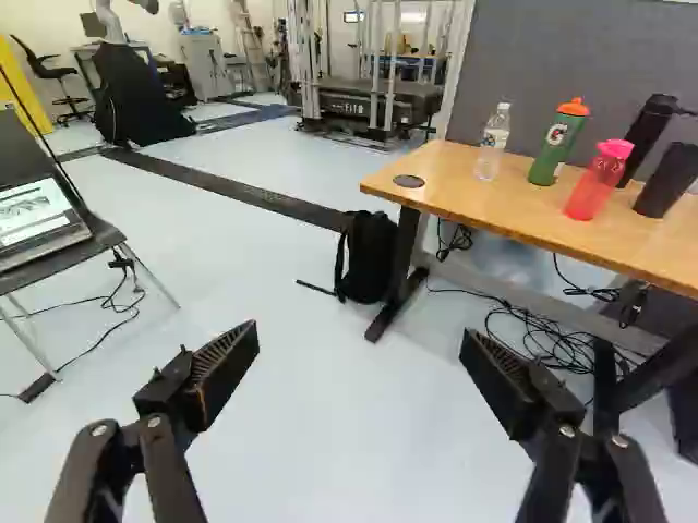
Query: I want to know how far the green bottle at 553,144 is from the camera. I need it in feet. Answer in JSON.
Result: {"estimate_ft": 2.2}
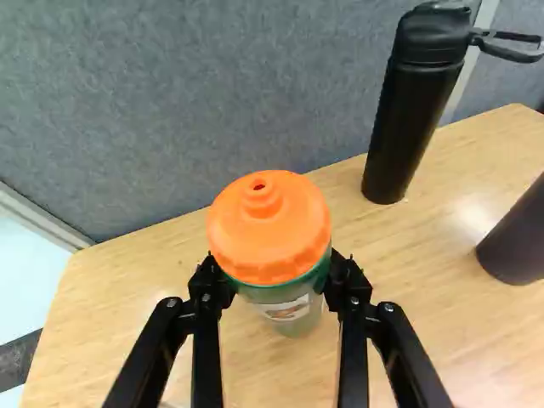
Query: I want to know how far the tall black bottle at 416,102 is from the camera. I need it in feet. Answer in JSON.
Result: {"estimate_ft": 0.7}
